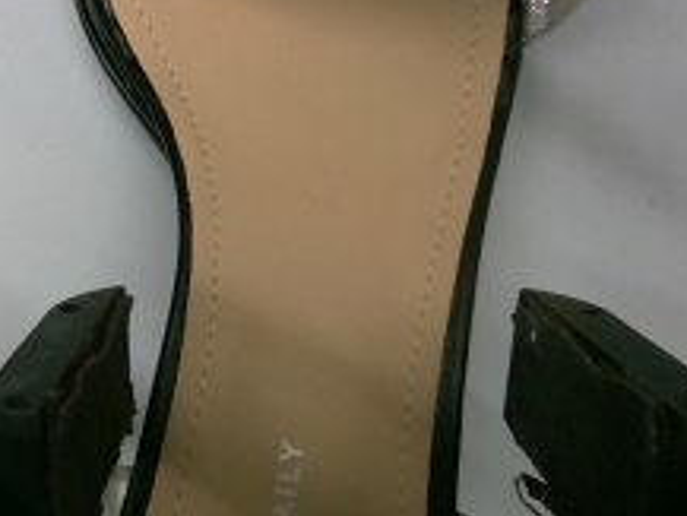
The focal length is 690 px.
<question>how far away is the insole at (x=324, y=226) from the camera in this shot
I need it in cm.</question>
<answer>11.9 cm.</answer>
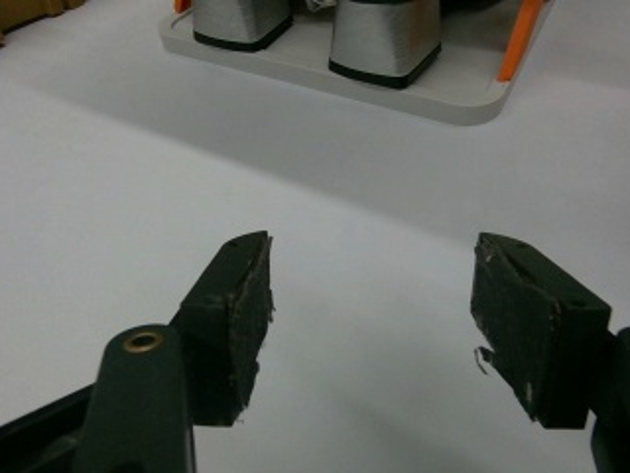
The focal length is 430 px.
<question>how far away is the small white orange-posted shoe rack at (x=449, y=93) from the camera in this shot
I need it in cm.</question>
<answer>22.6 cm.</answer>
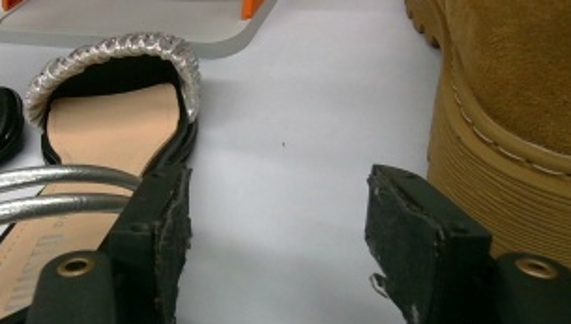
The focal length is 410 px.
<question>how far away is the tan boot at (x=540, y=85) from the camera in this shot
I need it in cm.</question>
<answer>11.6 cm.</answer>
